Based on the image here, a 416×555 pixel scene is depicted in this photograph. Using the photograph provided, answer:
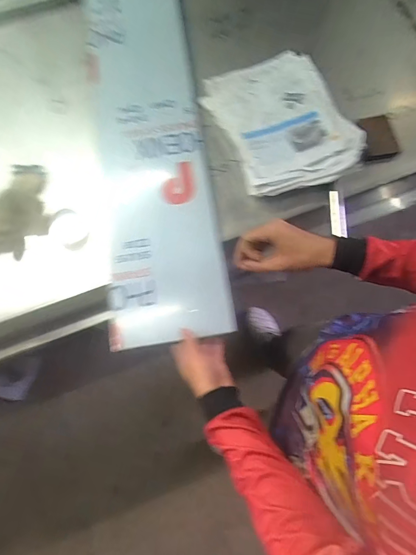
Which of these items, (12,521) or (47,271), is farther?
(12,521)

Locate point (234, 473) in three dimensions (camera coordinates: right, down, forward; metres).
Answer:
(0.034, 0.254, 0.424)

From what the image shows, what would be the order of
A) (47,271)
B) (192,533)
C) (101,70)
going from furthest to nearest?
1. (192,533)
2. (101,70)
3. (47,271)

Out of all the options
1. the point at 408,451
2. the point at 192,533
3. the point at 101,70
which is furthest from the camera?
the point at 192,533

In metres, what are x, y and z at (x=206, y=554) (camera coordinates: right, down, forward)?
(-0.006, 1.045, 1.233)

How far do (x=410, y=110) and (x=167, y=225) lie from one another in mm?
606

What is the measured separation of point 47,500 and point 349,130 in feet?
5.340

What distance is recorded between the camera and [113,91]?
2.301ft

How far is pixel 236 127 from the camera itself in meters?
0.698

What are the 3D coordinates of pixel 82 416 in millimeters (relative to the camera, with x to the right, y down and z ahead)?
(-526, 584, 1375)

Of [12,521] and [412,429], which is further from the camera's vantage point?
[12,521]

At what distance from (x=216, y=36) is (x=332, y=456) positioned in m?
0.911

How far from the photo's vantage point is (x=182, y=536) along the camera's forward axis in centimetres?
125.9

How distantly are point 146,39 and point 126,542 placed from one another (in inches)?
65.44

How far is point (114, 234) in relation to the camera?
653 millimetres

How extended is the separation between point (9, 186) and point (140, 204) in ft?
0.888

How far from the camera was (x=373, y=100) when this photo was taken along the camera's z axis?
73.2 centimetres

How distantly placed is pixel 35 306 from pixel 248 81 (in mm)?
667

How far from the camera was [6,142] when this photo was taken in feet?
2.405

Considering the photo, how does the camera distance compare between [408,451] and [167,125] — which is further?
[167,125]

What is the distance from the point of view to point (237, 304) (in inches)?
57.97

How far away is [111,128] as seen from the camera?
0.711 metres

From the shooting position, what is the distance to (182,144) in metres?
0.683
